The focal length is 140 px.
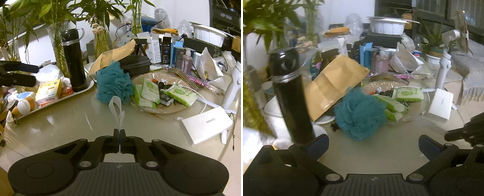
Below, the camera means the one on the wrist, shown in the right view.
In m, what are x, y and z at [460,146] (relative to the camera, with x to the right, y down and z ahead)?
(0.279, 0.140, 0.319)

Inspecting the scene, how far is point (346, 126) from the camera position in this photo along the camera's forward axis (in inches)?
13.76

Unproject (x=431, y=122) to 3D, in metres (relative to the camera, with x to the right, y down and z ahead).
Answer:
(0.218, 0.078, 0.412)

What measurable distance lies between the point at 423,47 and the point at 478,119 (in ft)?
4.342

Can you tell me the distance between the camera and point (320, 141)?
0.117m

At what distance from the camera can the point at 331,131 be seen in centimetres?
37.6

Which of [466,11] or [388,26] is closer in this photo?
[388,26]

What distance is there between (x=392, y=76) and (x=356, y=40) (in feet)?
0.789

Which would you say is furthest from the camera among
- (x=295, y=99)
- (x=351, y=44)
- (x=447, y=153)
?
(x=351, y=44)

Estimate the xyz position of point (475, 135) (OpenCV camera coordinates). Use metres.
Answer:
(0.201, 0.066, 0.187)

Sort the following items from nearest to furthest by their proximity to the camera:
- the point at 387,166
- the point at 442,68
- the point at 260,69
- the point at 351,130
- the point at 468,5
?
the point at 387,166 → the point at 351,130 → the point at 442,68 → the point at 260,69 → the point at 468,5

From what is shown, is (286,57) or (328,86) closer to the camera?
(286,57)

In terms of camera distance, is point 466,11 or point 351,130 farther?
point 466,11

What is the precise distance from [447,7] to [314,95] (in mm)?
2202

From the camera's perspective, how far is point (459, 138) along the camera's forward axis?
221 mm

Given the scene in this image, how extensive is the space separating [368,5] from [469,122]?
1276 millimetres

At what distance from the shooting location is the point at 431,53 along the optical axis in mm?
1446

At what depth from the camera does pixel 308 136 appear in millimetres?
303

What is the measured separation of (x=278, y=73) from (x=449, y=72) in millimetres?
1511

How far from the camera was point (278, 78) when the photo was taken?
0.701ft

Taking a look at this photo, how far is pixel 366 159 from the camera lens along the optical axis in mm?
307

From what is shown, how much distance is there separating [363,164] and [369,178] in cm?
26.3

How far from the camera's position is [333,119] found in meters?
0.399
